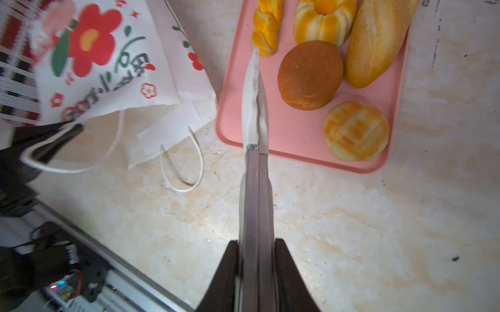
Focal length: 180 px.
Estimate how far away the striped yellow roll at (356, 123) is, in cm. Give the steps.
True size ≈ 7.4 cm
Opposite edges: (356, 101), (356, 161)
Size in pixels = 161 − 101 = 60 px
Depth = focal length × true size ÷ size in pixels = 180 × 7.4 ÷ 60 = 22.2 cm
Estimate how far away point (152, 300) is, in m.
0.309
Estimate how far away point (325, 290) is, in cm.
24.9
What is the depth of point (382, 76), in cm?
26.0
